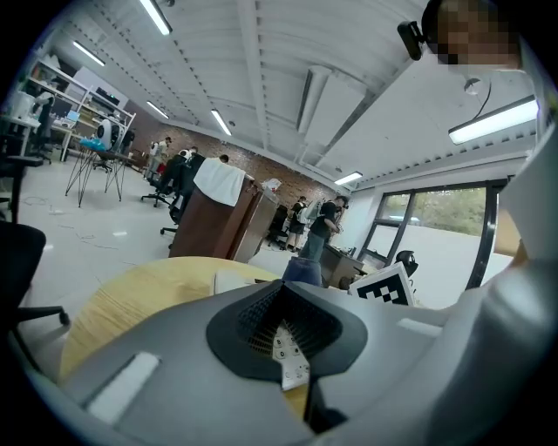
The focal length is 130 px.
**Let me know the depth of the spot at 177,233. (Unit: metres)**
0.85

**the depth at the spot at 192,125 in metres?**
3.82

**camera to the spot at 289,150 distance pls
(Unit: metres)**
3.91

